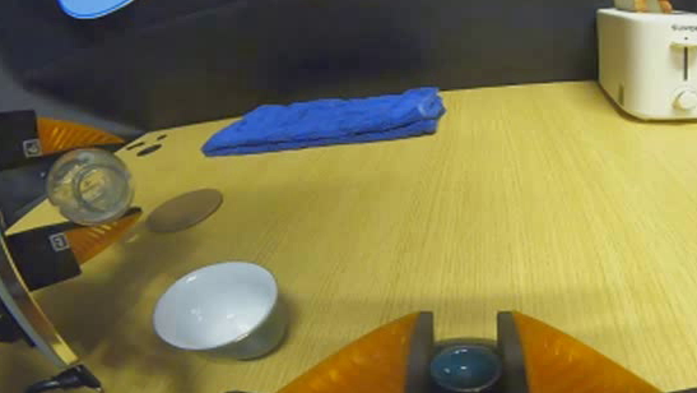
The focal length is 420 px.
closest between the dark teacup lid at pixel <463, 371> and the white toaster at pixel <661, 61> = The dark teacup lid
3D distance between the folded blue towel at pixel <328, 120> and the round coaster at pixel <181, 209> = 259 mm
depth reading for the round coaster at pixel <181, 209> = 478 mm
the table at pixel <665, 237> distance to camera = 239 mm
